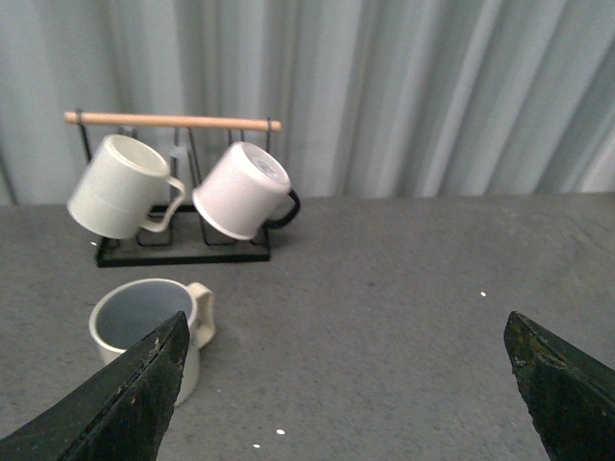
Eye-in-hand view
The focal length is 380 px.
Centering the tool tip on the cup at <120, 184> calls for a sideways translation of 213 mm left.
Looking down the gripper's axis, the fingertips are behind the cup at <120, 184> by 309 mm.
